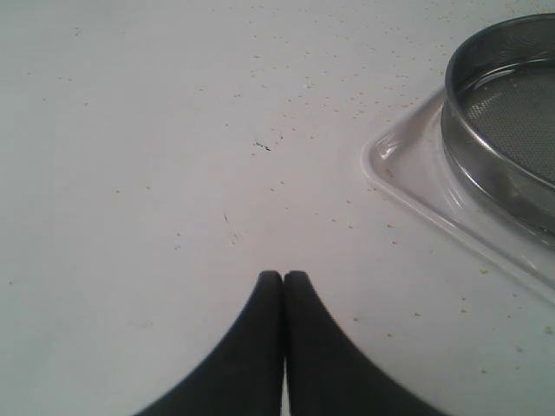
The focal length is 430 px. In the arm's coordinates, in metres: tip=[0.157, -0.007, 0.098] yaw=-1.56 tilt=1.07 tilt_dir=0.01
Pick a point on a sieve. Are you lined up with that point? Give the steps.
Sieve: pixel (494, 130)
Where the gripper would land if lowered straight down: (275, 405)
Gap right in the image ≈ 0.157 m
Gap up in the image ≈ 0.181 m
Image right, in the arm's axes = (cos(yaw), sin(yaw)) = (cos(-1.56), sin(-1.56)) = (0.011, -1.000)
Image up, in the arm's axes = (-sin(yaw), cos(yaw)) = (1.000, 0.011)
Move = gap right · image right + gap up · image up = 0.157 · (0.011, -1.000) + 0.181 · (1.000, 0.011) = (0.183, -0.155) m
Target = tip + move = (0.157, -0.007) + (0.183, -0.155) = (0.340, -0.162) m
Length of the move = √(0.183² + (-0.155)²) = 0.240 m
Lined up (within 0.02 m)? 0.240 ≥ 0.02, so no
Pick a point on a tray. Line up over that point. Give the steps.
Tray: pixel (408, 173)
Where the gripper would land if lowered straight down: (275, 405)
Gap right in the image ≈ 0.091 m
Gap up in the image ≈ 0.146 m
Image right, in the arm's axes = (cos(yaw), sin(yaw)) = (cos(-1.56), sin(-1.56)) = (0.011, -1.000)
Image up, in the arm's axes = (-sin(yaw), cos(yaw)) = (1.000, 0.011)
Move = gap right · image right + gap up · image up = 0.091 · (0.011, -1.000) + 0.146 · (1.000, 0.011) = (0.147, -0.089) m
Target = tip + move = (0.157, -0.007) + (0.147, -0.089) = (0.304, -0.096) m
Length of the move = √(0.147² + (-0.089)²) = 0.172 m
Lined up before the move (within 0.02 m)? 0.172 ≥ 0.02, so no
